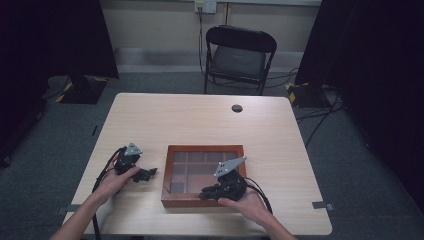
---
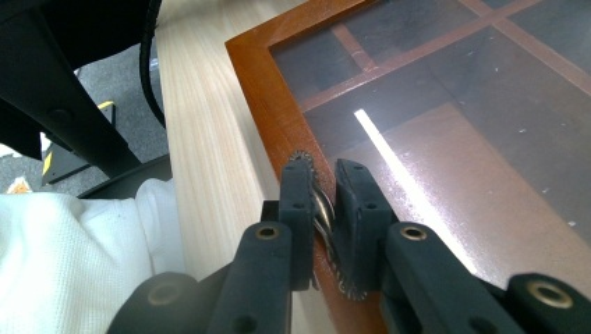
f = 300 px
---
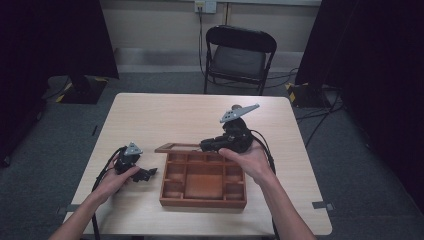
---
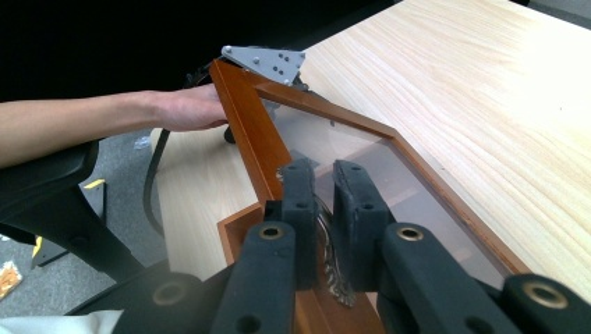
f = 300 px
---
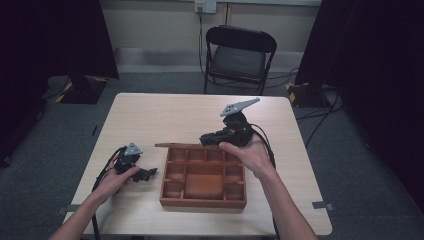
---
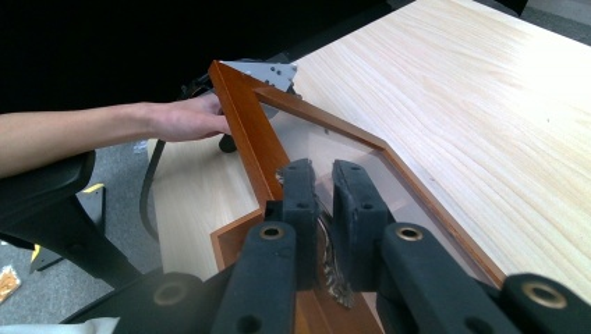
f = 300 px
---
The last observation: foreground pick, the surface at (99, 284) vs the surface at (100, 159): The surface at (99, 284)
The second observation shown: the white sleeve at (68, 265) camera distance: 0.243 meters
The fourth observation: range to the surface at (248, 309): 0.050 meters
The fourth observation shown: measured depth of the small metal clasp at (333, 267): 0.096 meters
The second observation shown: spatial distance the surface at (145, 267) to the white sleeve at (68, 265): 0.057 meters
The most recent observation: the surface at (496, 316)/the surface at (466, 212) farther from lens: The surface at (466, 212)
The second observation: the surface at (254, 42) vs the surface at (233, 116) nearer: The surface at (254, 42)
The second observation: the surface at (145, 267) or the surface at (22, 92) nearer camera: The surface at (145, 267)
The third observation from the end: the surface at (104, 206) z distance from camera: 1.408 meters
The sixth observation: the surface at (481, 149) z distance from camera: 0.342 meters
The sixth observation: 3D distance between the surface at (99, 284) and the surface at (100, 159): 0.771 meters
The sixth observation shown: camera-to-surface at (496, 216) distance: 0.295 meters
